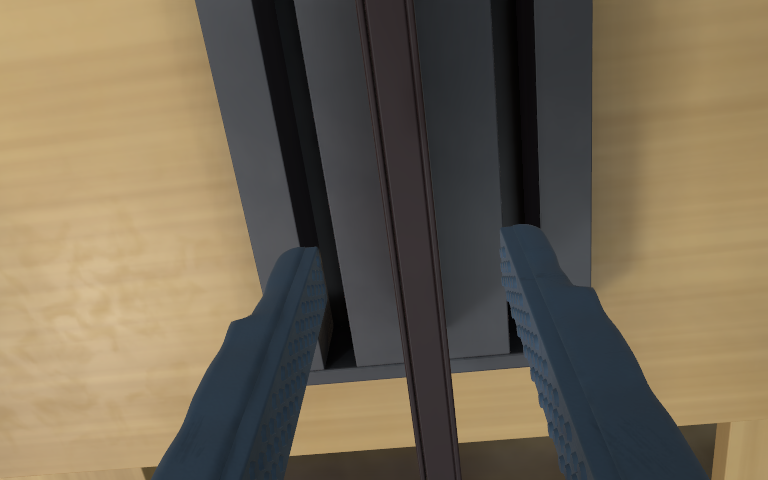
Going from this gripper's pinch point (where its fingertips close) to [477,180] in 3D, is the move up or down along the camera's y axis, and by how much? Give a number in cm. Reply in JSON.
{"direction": "up", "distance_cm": 4.0}

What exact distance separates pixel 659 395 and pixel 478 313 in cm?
19.8

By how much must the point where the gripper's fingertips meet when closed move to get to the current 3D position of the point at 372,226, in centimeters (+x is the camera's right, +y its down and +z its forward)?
(-1.4, -1.5, 19.0)

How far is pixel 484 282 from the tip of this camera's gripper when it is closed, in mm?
209

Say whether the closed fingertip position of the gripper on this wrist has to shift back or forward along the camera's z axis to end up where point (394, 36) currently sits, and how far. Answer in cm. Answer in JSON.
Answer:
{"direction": "forward", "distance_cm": 2.4}

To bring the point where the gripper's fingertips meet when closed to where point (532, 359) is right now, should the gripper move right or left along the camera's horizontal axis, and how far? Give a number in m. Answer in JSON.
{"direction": "right", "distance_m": 0.022}

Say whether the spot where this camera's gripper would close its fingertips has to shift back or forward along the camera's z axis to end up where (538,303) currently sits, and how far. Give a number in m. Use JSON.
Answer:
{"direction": "back", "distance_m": 0.044}

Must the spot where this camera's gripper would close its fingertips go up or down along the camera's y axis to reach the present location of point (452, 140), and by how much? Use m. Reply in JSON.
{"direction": "up", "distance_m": 0.061}

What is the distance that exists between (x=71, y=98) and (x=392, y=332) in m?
0.26

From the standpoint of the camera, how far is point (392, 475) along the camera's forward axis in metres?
1.49

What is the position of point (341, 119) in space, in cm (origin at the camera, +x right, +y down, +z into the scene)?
(-2.3, -6.6, 33.3)

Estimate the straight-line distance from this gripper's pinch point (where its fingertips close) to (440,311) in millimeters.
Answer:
67

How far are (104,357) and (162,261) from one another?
10.2 cm

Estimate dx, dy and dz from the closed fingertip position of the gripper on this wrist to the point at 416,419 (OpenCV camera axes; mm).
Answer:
(6, 67, 82)

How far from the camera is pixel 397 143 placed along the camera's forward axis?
20.5 centimetres

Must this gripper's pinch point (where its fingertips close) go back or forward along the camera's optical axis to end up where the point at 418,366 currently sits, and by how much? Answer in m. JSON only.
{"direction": "forward", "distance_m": 0.072}

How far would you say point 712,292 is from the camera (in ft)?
1.44

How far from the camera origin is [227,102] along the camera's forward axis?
332mm

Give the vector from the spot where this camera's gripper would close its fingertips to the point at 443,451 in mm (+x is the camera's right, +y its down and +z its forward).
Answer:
(18, 82, 88)

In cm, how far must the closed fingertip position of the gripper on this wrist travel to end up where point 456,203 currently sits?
18.7
